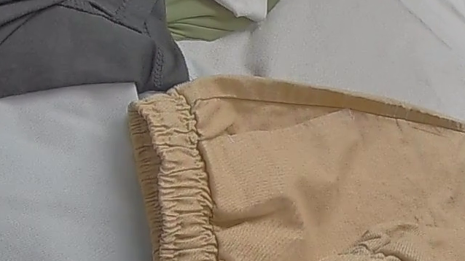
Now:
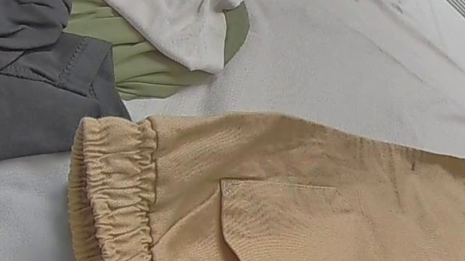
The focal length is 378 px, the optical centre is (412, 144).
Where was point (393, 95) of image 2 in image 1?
[419, 57]
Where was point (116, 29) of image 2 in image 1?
out of view
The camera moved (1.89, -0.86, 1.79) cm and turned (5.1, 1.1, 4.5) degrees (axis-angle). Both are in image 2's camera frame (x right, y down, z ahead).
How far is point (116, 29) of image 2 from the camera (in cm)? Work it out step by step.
Match in image 1: out of view, so can't triangulate
Estimated depth ~ 22.1 cm
